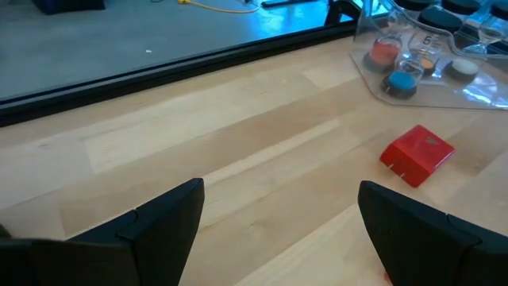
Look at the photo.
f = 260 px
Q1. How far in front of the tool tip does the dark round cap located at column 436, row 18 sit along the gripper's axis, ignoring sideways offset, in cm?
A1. About 23.4 centimeters.

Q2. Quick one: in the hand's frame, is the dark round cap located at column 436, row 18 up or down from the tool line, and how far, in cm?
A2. Up 9.3 centimeters.

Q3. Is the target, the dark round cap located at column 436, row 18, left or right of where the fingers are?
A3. Right.

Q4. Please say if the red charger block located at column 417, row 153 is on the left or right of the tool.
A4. Right.

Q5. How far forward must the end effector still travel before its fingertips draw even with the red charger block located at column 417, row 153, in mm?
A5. About 138 millimeters.

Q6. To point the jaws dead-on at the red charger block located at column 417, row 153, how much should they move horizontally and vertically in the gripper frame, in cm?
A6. Right 14.8 centimeters, down 3.8 centimeters.

